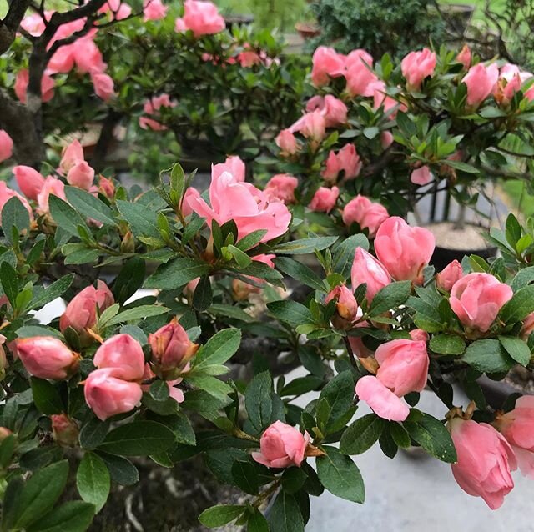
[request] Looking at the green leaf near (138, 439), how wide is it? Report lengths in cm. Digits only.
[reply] 1.5
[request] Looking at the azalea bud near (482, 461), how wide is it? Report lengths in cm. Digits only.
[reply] 2.9
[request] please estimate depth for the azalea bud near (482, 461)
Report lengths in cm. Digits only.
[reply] 37.7
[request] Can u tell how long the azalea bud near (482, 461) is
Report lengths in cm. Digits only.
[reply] 4.3
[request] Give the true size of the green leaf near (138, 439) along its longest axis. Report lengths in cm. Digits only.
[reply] 3.2
